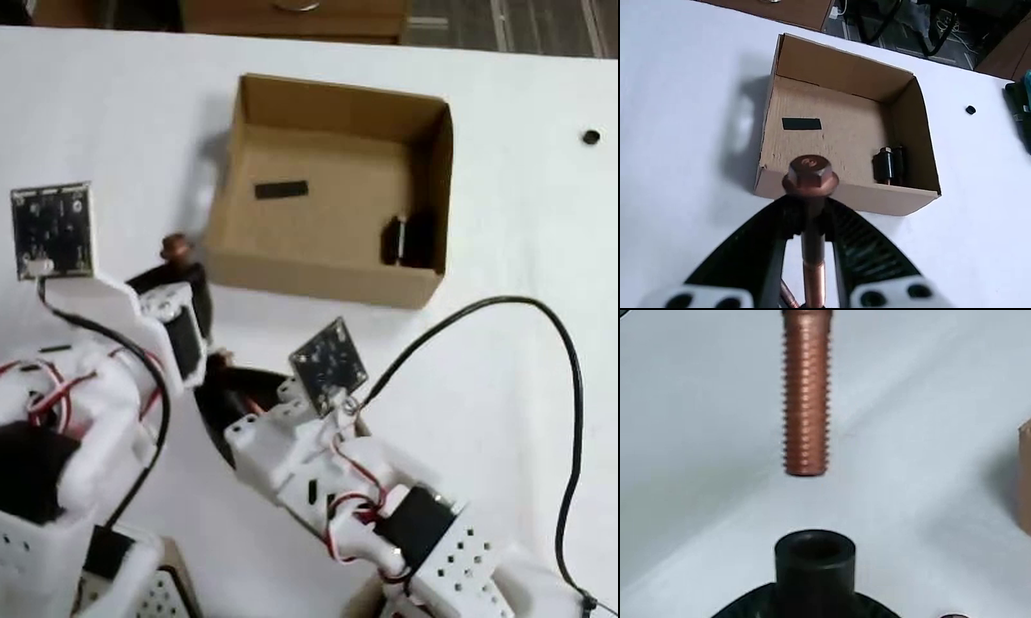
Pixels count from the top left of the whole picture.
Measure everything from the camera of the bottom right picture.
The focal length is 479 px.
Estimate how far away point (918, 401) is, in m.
0.337
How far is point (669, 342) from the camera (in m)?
0.495
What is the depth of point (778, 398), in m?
0.383
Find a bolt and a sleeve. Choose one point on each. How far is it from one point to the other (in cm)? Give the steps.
Bolt: at (805, 396), depth ≈ 9.2 cm
Sleeve: at (815, 604), depth ≈ 12.2 cm
Difference across the image ≈ 4.4 cm
Depth difference = 12.2 − 9.2 = 3.0 cm
Distance = √(difference across the image² + depth difference²) = √(4.4² + 3.0²) = 5.3 cm
